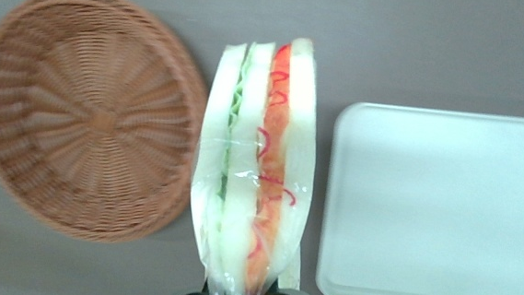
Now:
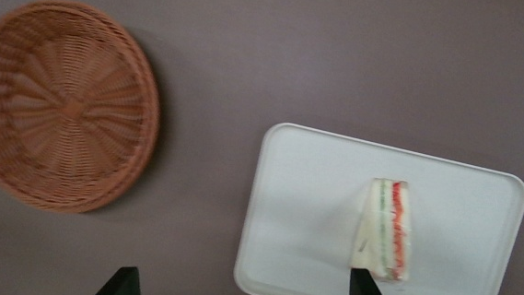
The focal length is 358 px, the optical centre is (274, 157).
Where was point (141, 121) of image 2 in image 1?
[186, 123]
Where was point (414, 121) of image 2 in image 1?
[520, 80]
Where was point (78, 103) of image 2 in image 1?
[108, 113]
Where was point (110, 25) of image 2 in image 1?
[133, 12]
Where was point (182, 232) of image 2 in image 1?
hidden
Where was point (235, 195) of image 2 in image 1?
hidden
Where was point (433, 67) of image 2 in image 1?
out of view
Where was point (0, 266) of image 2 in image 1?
out of view
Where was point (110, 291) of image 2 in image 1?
on the gripper
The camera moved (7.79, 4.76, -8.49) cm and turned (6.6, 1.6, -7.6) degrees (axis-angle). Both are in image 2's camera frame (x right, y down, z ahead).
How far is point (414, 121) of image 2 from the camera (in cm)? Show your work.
Same point in image 1: (520, 80)
Lens distortion: small
With the camera's turn undone = (520, 80) rotated by (-6.6, -1.6, 7.6) degrees = (508, 154)
Shift in x = 508 − 414 = 94 px
Pixels from centre = 508 − 274 = 234 px
Depth = (focal length × move right − pixels from centre × move ahead) / shift = (358 × 7.79 − 234 × (-8.49)) / 94 = (2788.82 − (-1986.66)) / 94 = 4775.48 / 94 = 50.8 cm
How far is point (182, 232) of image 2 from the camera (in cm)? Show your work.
Same point in image 1: hidden, so can't triangulate
Estimated depth ≈ 54.9 cm
